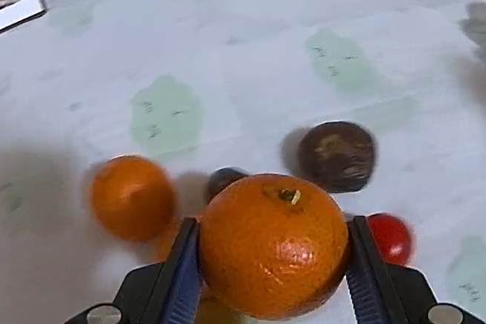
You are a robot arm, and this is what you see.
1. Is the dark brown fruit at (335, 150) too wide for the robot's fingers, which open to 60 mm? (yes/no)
No
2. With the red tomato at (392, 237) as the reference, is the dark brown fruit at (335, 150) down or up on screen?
up
